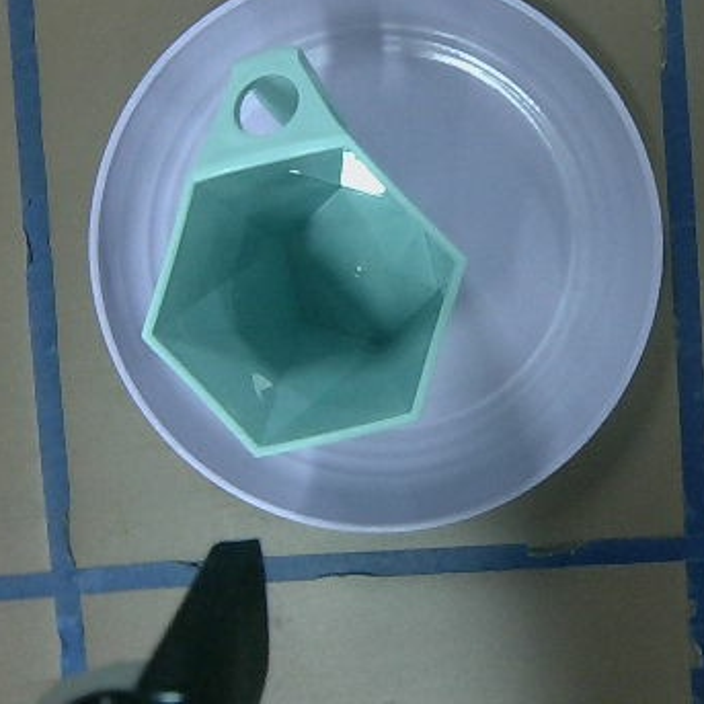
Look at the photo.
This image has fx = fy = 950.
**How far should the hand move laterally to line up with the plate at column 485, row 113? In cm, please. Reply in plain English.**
Measured left/right from the fingertips, the plate sits 1.0 centimetres left.

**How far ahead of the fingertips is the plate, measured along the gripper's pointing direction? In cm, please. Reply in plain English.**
The remaining forward travel before the fingers are even with the plate is 19.6 centimetres.

